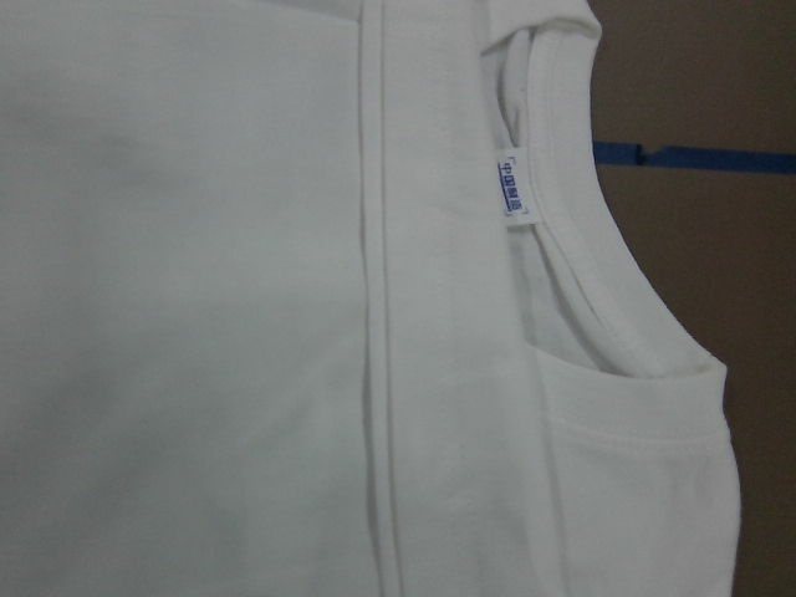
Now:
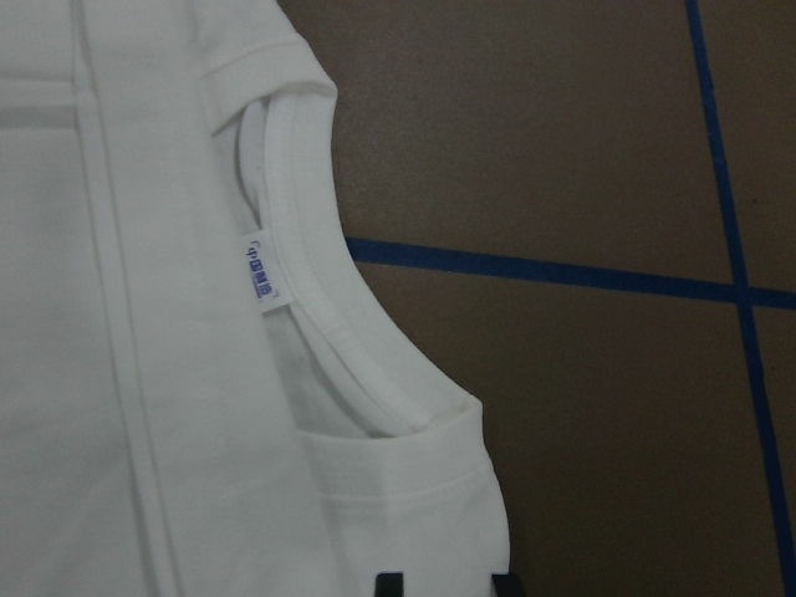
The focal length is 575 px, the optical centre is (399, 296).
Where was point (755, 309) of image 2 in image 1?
out of view
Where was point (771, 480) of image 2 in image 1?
out of view
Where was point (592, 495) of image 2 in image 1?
out of view
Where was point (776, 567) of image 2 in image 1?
out of view
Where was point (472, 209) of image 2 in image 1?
out of view
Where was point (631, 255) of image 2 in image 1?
out of view
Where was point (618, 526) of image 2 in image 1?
out of view
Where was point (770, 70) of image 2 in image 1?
out of view
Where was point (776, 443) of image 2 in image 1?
out of view
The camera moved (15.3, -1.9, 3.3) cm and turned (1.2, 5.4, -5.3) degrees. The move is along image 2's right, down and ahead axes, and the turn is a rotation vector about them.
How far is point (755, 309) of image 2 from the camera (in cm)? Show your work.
Match in image 1: out of view, so can't triangulate
Depth by eye: about 29.6 cm
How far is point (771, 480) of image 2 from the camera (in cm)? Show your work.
Match in image 1: out of view, so can't triangulate
Depth by eye: about 26.7 cm
